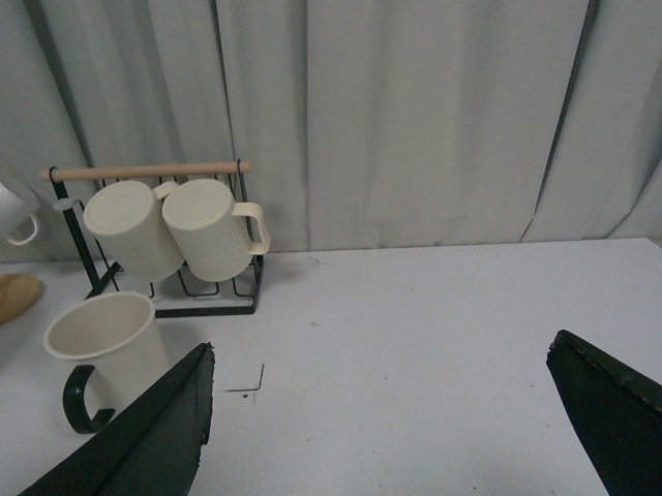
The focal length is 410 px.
How far off is the spot at (362, 158) from whoever took this picture in millimeters? No need to be exact. Return JSON.
=> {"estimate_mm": 549}
Find how much deeper the spot at (499, 200) is than the spot at (16, 380) in this image. Measure in millimeters. No need to be exact. Return JSON.
=> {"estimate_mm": 171}
From where this photo was taken, how far away is the spot at (189, 396) in millimeters? No need to be exact. Return JSON.
=> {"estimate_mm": 85}
How far does the spot at (1, 420) lie from the point of view of this shot in millimeters? No need to be exact. Return JSON.
=> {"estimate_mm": 392}
What's the z-distance of the spot at (280, 443) from the camera in millimeters? No need to be exact. Return JSON.
=> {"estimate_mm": 367}
Q: distance between the spot at (499, 200) and the spot at (280, 443) in millimeters? No need to be exact. Return JSON.
=> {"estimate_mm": 452}
I'm wondering how far the spot at (16, 380) is from the spot at (1, 420). Measure in millimeters. No need to be exact. Return JSON.
=> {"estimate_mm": 53}
